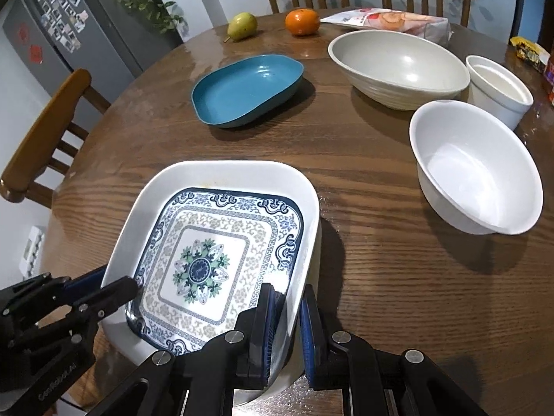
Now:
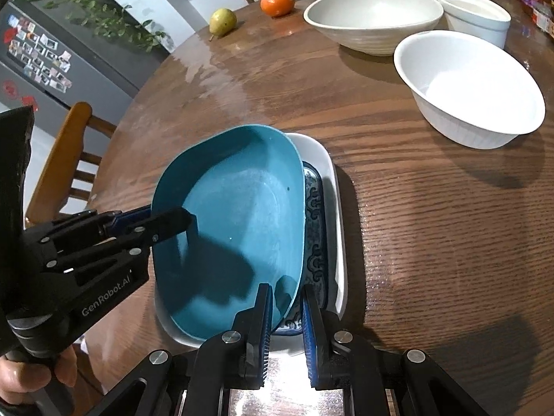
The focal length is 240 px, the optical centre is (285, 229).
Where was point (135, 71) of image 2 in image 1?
[144, 50]
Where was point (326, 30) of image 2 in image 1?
[347, 71]
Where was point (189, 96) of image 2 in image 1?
[189, 97]
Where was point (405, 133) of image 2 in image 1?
[398, 199]
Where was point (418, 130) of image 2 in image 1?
[411, 199]
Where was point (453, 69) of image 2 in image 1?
[462, 141]
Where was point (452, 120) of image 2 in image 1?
[450, 207]
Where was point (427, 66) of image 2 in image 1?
[438, 134]
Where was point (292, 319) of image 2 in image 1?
hidden
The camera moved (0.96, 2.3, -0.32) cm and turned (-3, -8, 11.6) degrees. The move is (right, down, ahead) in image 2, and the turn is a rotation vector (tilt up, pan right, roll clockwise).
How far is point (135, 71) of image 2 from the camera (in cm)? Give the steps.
In image 1: (144, 50)
Lens distortion: too large to triangulate
Depth by eye ≈ 89.2 cm
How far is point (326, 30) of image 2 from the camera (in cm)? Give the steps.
In image 1: (347, 71)
Lens distortion: too large to triangulate
Depth by eye ≈ 15.2 cm
